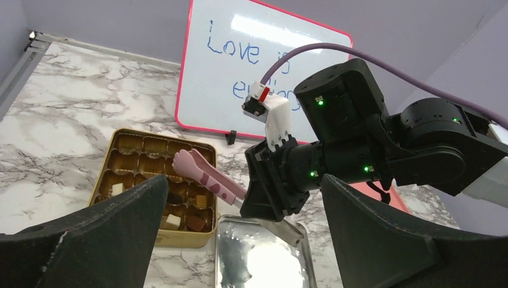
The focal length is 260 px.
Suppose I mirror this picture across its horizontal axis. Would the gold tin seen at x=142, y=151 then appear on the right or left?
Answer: left
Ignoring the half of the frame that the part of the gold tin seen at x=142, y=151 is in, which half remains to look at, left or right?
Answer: right
